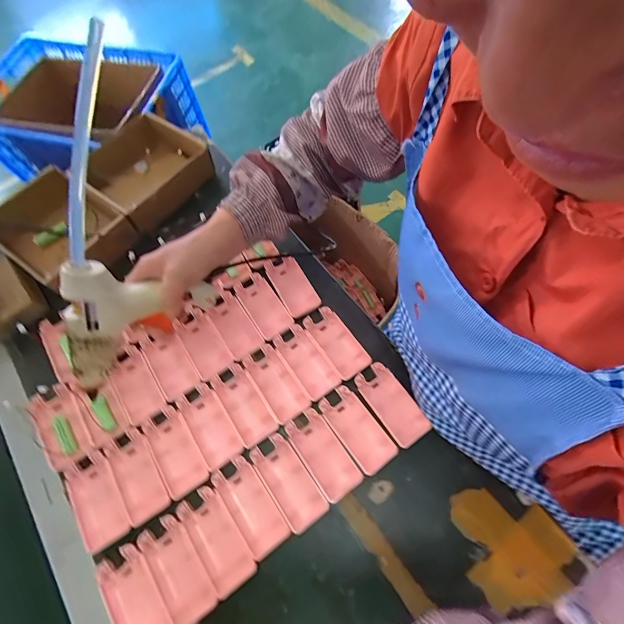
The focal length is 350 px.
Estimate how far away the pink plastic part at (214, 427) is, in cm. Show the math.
Opposite edges: (200, 383), (238, 454)
Physical size: about 9.3 cm
Size in the image = sqrt((238 - 200)^2 + (454 - 383)^2) = 81 px
Depth = focal length * physical size / size in the image = 350 * 9.3 / 81 = 40.2 cm
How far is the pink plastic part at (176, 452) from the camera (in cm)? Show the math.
Opposite edges: (164, 409), (202, 483)
Physical size: about 9.3 cm
Size in the image = sqrt((202 - 164)^2 + (483 - 409)^2) = 83 px
Depth = focal length * physical size / size in the image = 350 * 9.3 / 83 = 39.2 cm
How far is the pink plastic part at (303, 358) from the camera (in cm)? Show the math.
Opposite edges: (293, 327), (334, 388)
Physical size: about 9.0 cm
Size in the image = sqrt((334 - 293)^2 + (388 - 327)^2) = 73 px
Depth = focal length * physical size / size in the image = 350 * 9.0 / 73 = 43.2 cm
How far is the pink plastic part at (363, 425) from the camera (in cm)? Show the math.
Opposite edges: (325, 398), (380, 469)
Physical size: about 10.2 cm
Size in the image = sqrt((380 - 325)^2 + (469 - 398)^2) = 90 px
Depth = focal length * physical size / size in the image = 350 * 10.2 / 90 = 39.7 cm
